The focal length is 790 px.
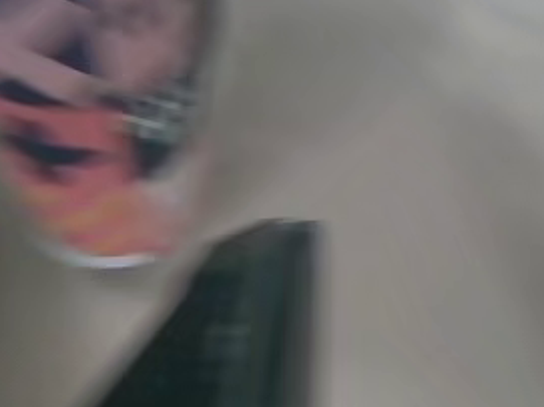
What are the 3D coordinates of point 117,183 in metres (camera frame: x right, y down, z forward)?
(-0.044, -0.006, 0.238)

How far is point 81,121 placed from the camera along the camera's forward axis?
0.211 metres

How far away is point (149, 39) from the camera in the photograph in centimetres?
19.7

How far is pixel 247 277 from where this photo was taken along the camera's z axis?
0.248 ft

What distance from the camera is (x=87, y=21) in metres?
0.183

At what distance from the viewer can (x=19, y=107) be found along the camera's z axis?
0.206 metres

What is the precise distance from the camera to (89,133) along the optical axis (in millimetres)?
215

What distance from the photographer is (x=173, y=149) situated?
0.240 m

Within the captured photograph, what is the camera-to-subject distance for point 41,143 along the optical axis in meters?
0.219

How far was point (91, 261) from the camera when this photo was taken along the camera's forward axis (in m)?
0.283
